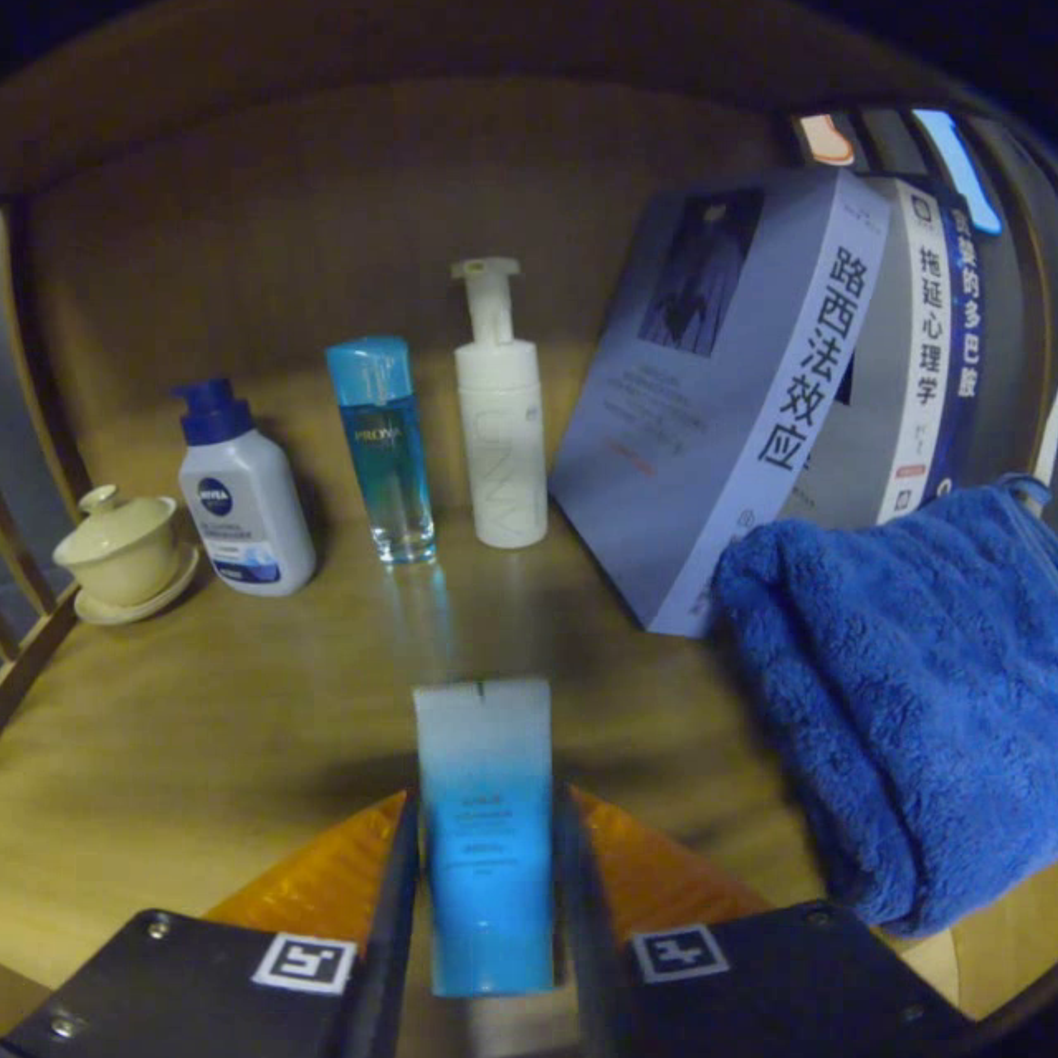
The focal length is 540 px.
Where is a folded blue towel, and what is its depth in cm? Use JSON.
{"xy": [928, 693], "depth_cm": 11.2}
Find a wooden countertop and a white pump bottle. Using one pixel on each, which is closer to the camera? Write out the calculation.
Wooden countertop: pixel (192, 759), depth ≈ 19.6 cm
White pump bottle: pixel (500, 412), depth ≈ 26.2 cm
Comparison: 19.6 < 26.2
Answer: wooden countertop
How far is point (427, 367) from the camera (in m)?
0.300
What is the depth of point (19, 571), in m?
0.242
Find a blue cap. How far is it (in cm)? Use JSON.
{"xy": [215, 417], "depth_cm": 23.0}
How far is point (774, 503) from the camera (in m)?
0.188
